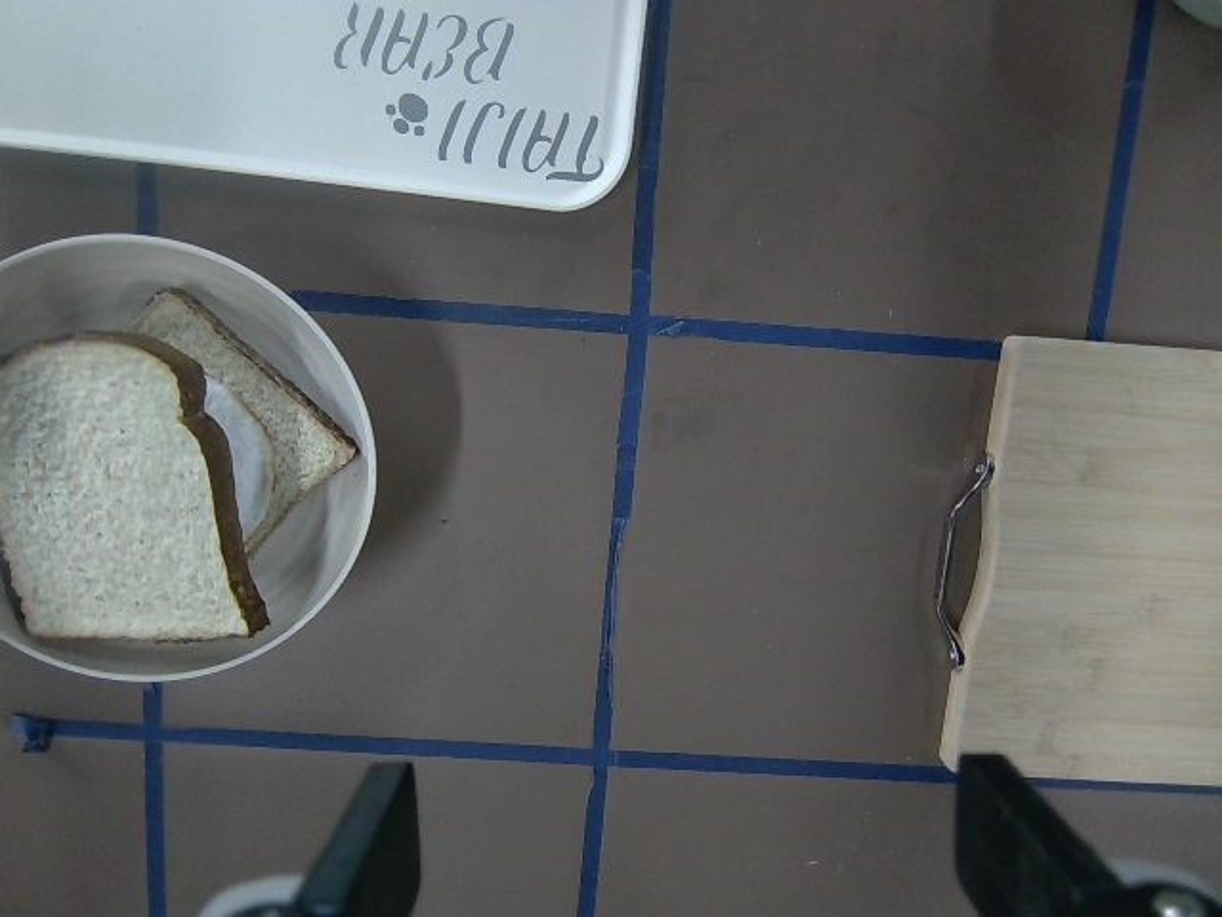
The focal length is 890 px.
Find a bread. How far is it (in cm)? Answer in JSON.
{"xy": [121, 533], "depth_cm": 36.4}
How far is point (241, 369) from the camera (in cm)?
41.8
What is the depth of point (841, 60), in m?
0.43
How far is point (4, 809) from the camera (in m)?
0.49
